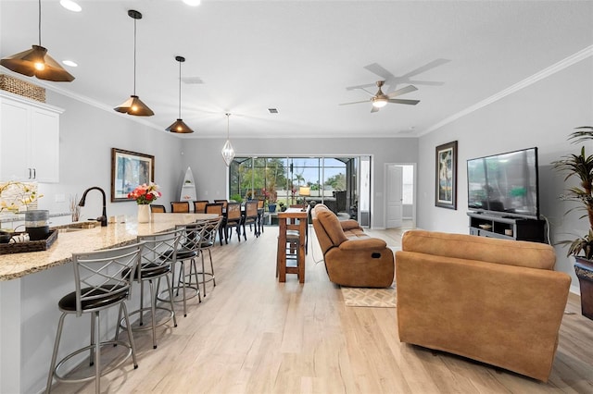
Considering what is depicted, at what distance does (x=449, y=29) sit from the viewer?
2922 mm

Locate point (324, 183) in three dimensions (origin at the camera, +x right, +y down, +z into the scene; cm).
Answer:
(92, -44, 954)

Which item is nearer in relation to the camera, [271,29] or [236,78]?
[271,29]

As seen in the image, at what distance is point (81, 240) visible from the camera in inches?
87.5

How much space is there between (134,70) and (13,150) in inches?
72.0

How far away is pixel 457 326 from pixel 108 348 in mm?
2682

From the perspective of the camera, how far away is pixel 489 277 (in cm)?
192

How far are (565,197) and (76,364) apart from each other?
5.32m

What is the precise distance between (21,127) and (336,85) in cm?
437

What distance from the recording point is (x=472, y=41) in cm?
316

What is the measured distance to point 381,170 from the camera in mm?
8805

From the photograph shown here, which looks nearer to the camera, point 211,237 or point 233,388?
point 233,388

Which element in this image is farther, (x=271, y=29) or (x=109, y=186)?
(x=109, y=186)

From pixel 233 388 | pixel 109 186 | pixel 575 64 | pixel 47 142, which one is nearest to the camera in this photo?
pixel 233 388

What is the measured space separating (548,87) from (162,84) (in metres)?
5.56

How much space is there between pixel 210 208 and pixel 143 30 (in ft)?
12.9

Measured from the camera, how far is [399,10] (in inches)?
103

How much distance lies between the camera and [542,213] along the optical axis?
13.2ft

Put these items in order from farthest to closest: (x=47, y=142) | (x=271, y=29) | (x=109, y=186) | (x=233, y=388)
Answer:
(x=109, y=186) → (x=47, y=142) → (x=271, y=29) → (x=233, y=388)

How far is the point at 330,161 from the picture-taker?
372 inches

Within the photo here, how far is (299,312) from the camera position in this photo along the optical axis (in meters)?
3.02

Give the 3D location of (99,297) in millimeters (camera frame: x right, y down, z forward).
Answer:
(-1179, 602, 1748)

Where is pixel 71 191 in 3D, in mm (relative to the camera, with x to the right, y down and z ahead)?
(-3916, -89, 5086)
